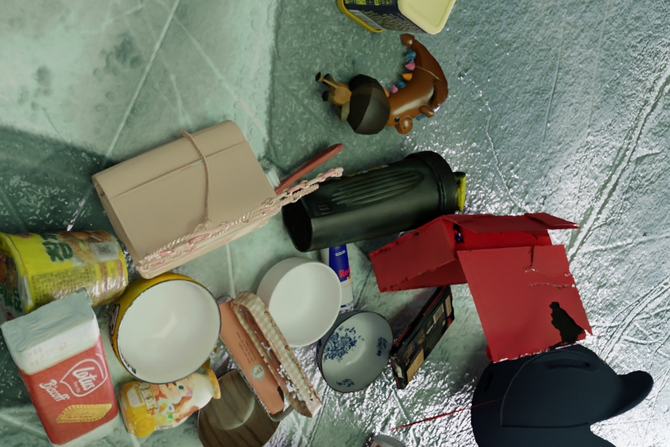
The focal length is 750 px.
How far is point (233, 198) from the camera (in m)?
0.632
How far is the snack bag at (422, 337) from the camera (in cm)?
101.9
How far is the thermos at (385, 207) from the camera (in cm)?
87.7
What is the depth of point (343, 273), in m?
0.901
